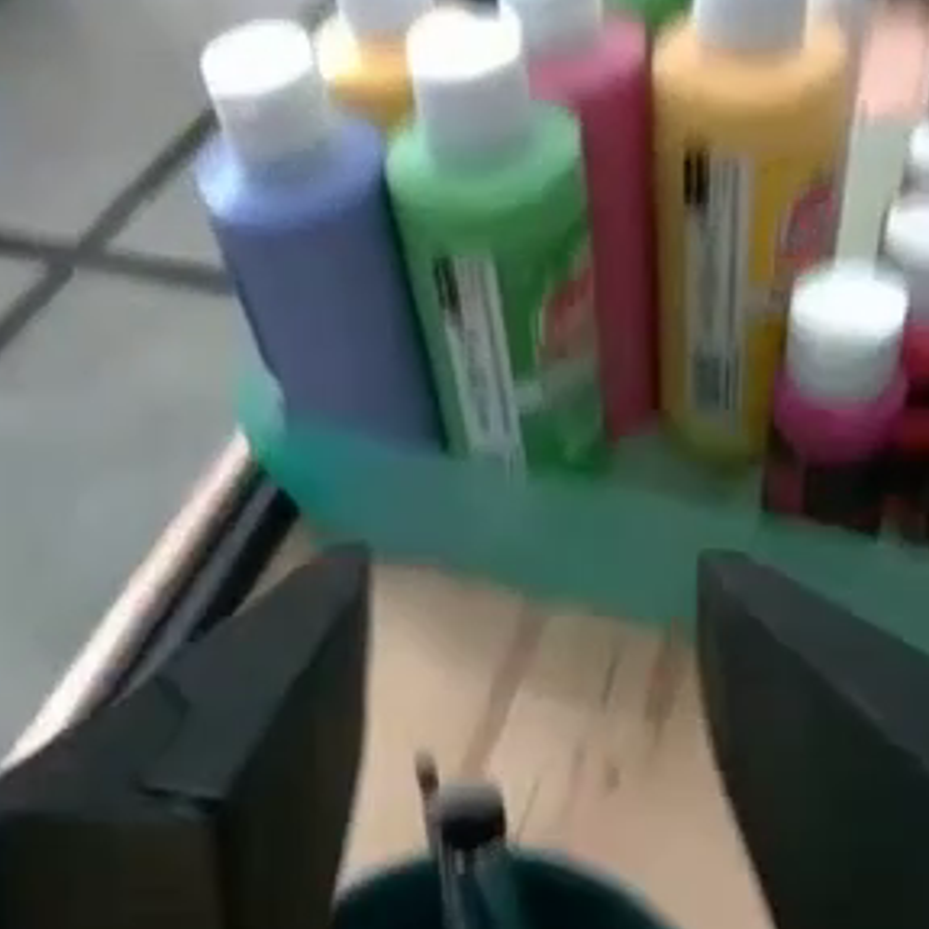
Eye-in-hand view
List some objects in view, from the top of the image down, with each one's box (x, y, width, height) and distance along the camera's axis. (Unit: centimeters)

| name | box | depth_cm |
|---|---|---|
| green paint bottle | [387, 10, 219, 461] | 24.5 |
| blue paint bottle | [194, 23, 245, 425] | 25.4 |
| small paint bottle | [761, 261, 149, 274] | 25.6 |

